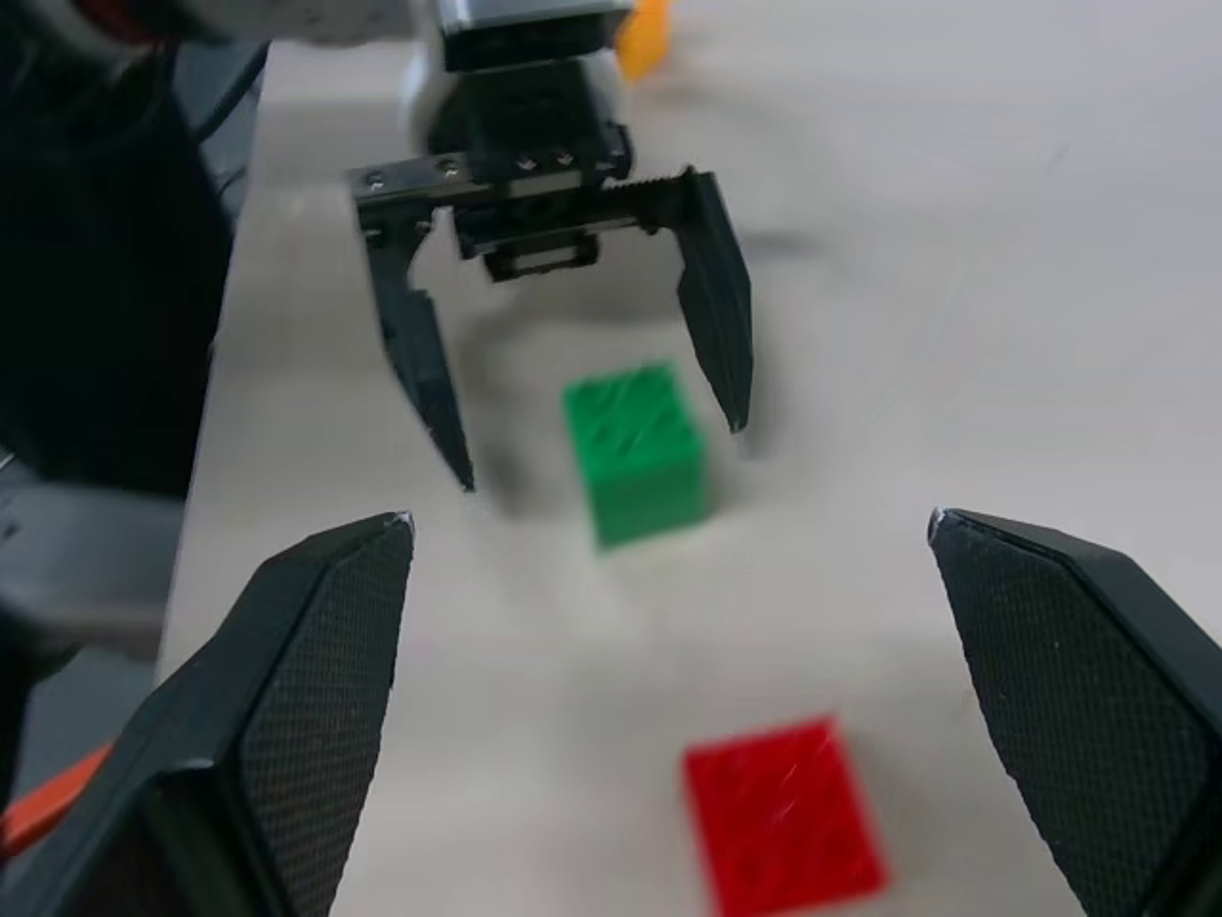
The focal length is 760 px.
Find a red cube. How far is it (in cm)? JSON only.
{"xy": [785, 837], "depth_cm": 13.6}
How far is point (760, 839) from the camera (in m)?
0.137
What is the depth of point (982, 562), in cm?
8.9
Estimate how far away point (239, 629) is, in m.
0.067
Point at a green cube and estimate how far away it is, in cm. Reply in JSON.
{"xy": [638, 461], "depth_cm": 18.5}
